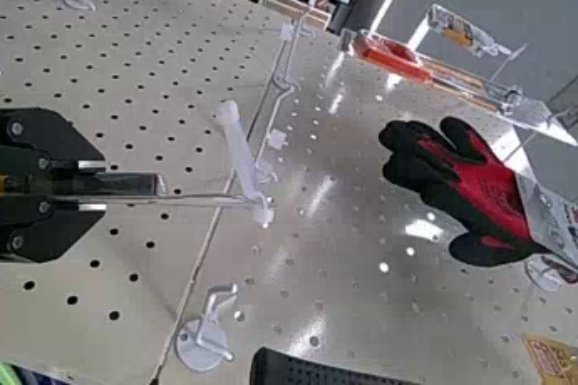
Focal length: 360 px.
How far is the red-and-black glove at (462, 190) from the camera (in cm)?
29.4
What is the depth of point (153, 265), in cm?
26.7
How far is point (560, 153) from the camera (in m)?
1.705
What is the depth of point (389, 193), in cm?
39.4
